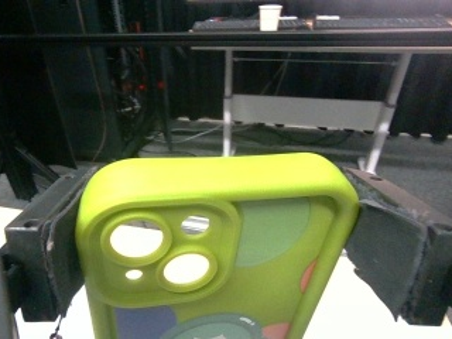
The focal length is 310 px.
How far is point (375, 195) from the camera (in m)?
0.079
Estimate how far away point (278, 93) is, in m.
1.856
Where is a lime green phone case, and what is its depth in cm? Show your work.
Location: (212, 235)
Endpoints: (78, 246), (342, 246)
Apparent size = 342 - 78 = 264 px
True size: about 6.9 cm
Distance = focal length * true size / apparent size = 310 * 6.9 / 264 = 8.1 cm
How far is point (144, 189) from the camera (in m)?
0.070
